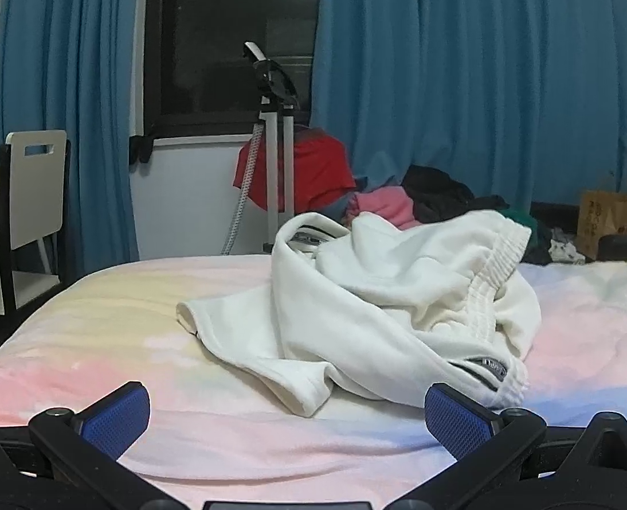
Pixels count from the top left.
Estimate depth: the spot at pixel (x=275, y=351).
45 cm

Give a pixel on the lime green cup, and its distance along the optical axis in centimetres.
not in the image

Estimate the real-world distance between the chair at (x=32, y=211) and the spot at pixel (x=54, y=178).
15 cm

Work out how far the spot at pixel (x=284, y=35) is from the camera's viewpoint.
173 cm

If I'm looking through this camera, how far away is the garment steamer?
127 cm

